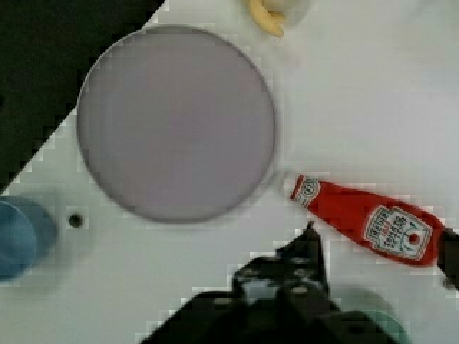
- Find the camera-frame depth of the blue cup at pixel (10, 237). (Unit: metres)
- I'd say 0.540m.
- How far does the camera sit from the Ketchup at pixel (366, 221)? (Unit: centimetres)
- Around 52.9cm.
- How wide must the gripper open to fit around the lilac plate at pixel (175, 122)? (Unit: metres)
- Around 0.234m, I'd say.
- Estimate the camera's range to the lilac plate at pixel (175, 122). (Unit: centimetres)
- Around 55.1cm.
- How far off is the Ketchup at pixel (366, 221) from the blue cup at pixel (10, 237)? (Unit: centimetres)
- Approximately 43.2cm.
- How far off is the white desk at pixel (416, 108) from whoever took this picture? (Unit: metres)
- Depth: 0.568m.
